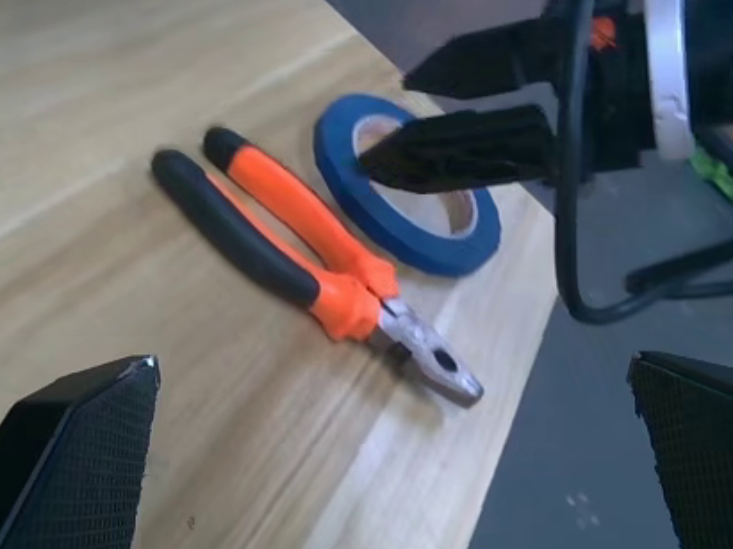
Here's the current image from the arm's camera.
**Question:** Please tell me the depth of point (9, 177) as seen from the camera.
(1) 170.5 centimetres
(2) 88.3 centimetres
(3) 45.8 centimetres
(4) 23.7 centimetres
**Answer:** 4

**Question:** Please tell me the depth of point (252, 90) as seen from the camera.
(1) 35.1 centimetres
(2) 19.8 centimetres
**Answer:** 1

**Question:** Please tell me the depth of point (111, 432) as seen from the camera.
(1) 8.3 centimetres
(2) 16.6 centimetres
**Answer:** 1

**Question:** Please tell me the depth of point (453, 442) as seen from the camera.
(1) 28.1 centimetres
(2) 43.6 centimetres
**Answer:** 1

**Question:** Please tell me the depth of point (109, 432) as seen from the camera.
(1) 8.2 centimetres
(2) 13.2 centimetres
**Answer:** 1

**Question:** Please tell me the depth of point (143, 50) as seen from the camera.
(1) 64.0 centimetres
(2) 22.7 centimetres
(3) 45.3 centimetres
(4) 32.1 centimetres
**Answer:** 4

